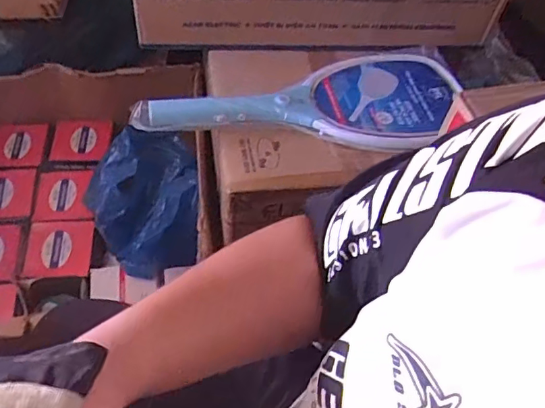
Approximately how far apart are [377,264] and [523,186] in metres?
0.116

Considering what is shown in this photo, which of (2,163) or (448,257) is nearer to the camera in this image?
(448,257)

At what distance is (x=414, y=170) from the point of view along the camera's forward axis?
0.350 metres

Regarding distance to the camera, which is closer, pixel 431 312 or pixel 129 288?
pixel 431 312

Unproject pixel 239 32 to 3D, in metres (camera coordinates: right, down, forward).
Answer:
(-0.054, -0.282, 0.866)

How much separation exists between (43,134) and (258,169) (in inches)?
23.23

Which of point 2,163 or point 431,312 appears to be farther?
point 2,163

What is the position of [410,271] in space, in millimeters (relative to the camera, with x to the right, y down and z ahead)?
(79, 39, 306)

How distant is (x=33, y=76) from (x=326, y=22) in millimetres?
554

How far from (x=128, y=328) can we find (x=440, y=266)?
18.5 cm

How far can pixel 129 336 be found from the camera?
31.1 cm

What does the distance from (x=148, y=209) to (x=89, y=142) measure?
28.2 centimetres

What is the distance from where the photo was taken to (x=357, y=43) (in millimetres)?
918

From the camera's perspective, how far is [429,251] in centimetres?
29.4

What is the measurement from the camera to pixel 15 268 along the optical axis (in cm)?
93.0

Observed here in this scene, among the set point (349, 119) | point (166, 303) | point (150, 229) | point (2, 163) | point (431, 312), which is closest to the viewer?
point (431, 312)

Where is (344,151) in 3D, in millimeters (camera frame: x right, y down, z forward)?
(105, -77, 776)

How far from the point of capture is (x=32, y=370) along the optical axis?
0.260 m

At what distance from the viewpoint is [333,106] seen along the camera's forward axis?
81.4 cm

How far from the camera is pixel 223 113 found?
2.549 ft

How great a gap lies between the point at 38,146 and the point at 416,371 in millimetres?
1024

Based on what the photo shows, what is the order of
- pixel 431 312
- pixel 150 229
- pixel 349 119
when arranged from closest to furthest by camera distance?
pixel 431 312, pixel 349 119, pixel 150 229

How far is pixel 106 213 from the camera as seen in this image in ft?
3.021
